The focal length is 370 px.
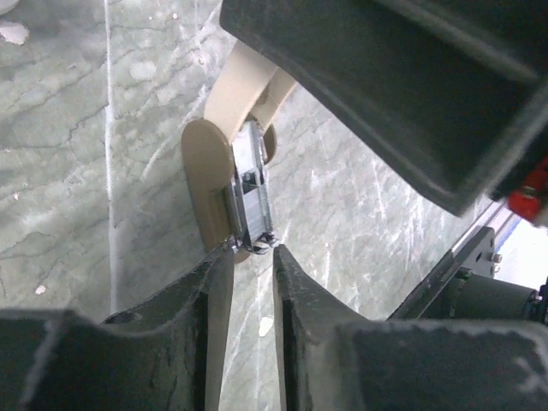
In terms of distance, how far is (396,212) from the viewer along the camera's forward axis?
270 millimetres

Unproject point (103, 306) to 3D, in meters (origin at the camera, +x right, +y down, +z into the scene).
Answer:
(-0.063, 0.037, 0.134)

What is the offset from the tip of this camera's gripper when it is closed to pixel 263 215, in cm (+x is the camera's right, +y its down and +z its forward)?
(0.4, -1.4, 0.4)

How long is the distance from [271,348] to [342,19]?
167mm

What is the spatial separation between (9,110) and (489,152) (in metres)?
0.126

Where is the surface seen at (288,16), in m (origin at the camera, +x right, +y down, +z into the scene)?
(0.003, -0.044, 0.087)

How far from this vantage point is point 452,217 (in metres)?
0.342

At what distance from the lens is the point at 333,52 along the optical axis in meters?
0.083

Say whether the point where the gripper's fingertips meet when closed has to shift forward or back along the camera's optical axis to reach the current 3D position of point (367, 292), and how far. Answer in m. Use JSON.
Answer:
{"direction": "forward", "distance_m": 0.108}

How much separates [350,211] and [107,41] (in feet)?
0.530

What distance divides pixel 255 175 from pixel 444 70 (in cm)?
9.0

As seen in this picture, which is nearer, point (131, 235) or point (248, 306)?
point (131, 235)

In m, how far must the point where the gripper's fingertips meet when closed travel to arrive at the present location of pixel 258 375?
0.084

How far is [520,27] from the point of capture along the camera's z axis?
2.26 inches

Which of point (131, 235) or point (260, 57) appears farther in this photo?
point (131, 235)

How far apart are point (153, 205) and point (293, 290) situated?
74 mm

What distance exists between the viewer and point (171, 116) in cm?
14.4

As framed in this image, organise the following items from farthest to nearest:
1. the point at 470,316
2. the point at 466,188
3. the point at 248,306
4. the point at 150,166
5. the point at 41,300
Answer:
the point at 470,316 → the point at 248,306 → the point at 150,166 → the point at 41,300 → the point at 466,188

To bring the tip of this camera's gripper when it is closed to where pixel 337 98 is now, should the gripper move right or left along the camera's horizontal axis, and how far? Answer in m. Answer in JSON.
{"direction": "right", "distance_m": 0.023}

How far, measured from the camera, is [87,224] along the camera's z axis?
5.01 inches

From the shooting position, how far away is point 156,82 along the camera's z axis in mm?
138

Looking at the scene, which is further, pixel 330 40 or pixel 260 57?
pixel 260 57

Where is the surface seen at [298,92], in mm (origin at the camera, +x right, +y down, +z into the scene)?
(12, -58, 189)

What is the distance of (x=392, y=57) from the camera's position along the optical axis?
0.242 ft

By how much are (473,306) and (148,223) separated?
286 mm

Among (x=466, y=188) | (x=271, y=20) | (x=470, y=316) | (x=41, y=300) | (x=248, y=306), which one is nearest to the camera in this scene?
(x=466, y=188)

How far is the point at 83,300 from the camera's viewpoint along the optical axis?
12.9 centimetres
